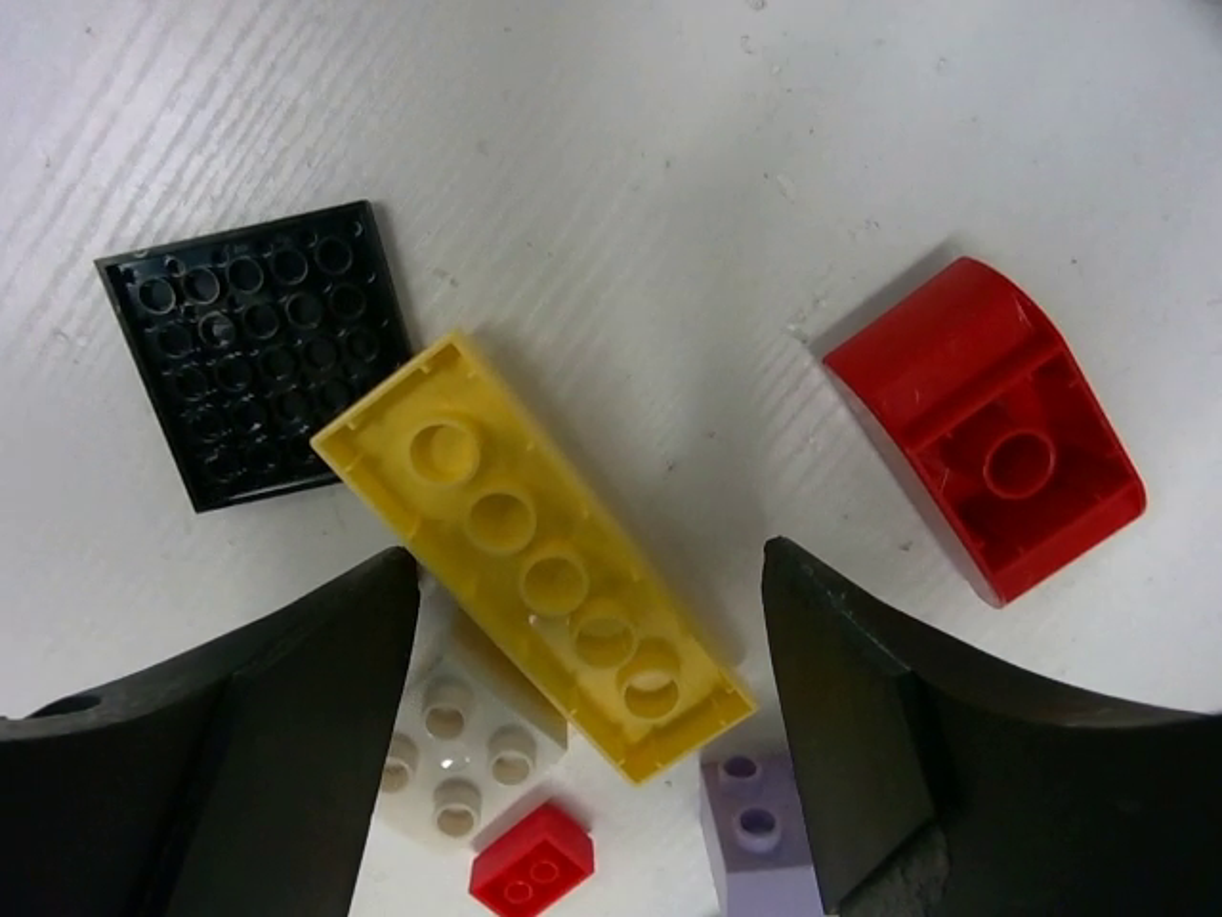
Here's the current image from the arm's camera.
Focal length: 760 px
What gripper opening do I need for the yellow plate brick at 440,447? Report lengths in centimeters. It measures about 3.1 cm.
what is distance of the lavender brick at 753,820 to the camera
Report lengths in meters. It's 0.152 m away.
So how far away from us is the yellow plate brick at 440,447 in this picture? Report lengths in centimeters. About 13.4 cm.
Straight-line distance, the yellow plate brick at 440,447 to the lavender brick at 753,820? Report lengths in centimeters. Close to 9.7 cm.
